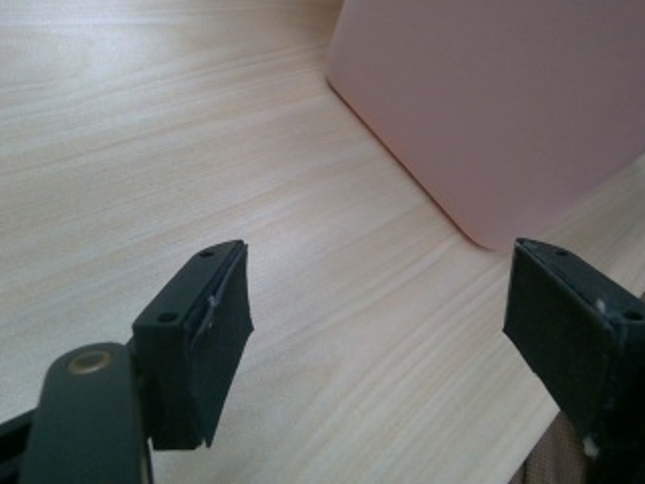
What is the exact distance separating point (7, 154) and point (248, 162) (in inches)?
3.63

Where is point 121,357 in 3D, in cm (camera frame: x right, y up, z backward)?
(-3.0, -1.8, -6.7)

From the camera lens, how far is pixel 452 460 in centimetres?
16.3

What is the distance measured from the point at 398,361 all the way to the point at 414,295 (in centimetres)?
3.3

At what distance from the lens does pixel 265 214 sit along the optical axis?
19.2 cm

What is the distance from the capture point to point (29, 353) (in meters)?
0.138

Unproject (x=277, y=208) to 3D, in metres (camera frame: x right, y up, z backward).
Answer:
(-0.020, 0.015, -0.195)

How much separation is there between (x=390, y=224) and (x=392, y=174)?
0.107 feet

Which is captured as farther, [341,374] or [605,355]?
[341,374]

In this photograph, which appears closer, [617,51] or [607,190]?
[617,51]

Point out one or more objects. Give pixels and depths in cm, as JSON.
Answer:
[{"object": "box wall", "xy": [533, 91], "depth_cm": 16.4}]

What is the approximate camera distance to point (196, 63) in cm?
22.5

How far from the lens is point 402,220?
21.6 cm

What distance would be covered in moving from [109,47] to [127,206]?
91 mm

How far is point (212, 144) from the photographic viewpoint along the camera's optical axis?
0.663 feet

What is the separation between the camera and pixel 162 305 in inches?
2.85

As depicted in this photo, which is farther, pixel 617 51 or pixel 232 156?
pixel 232 156

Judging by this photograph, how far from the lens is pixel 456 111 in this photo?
7.56 inches
